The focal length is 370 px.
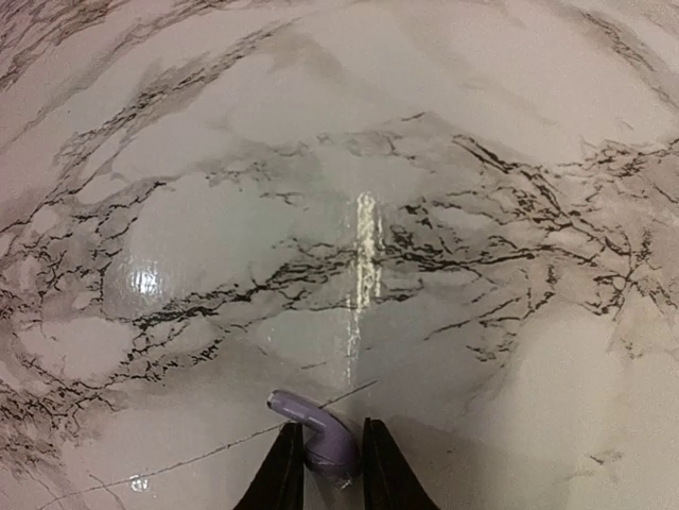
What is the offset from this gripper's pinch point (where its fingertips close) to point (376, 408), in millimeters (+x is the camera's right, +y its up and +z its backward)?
(12, 8, -3)

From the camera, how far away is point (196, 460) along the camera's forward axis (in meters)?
0.101

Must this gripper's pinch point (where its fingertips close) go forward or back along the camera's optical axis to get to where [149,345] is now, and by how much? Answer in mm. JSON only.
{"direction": "forward", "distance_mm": 18}

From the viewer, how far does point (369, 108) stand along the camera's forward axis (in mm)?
118

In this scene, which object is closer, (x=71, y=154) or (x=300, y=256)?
(x=300, y=256)

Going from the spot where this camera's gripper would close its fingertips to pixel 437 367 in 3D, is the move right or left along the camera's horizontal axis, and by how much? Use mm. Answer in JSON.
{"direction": "right", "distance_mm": 29}

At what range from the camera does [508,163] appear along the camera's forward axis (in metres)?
0.106

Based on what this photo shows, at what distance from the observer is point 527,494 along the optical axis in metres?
0.083

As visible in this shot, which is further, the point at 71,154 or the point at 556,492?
the point at 71,154

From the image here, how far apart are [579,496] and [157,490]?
0.465 feet

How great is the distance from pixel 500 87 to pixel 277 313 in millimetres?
109

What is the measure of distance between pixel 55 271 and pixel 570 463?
204 millimetres

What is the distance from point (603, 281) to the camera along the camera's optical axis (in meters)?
0.093

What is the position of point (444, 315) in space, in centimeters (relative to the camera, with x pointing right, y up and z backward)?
(3.2, -1.8, -10.0)

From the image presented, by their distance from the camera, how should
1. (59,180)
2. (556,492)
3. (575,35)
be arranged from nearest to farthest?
(556,492)
(575,35)
(59,180)

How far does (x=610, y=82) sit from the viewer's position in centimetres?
10.6

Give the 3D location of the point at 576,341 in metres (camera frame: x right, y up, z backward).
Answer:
(0.074, -0.027, -0.091)

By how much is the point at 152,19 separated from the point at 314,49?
0.337 feet

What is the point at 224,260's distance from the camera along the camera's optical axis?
0.114m

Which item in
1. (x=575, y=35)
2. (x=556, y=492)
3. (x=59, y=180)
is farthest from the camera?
(x=59, y=180)

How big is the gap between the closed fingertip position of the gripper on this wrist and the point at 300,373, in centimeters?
2.1

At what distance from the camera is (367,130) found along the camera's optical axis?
0.380ft

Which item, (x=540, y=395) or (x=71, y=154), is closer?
(x=540, y=395)

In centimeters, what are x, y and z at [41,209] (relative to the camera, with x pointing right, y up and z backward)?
(-13.7, 2.0, -13.6)

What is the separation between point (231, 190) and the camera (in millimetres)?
119

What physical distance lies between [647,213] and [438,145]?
0.265 ft

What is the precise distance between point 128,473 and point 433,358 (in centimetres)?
11.5
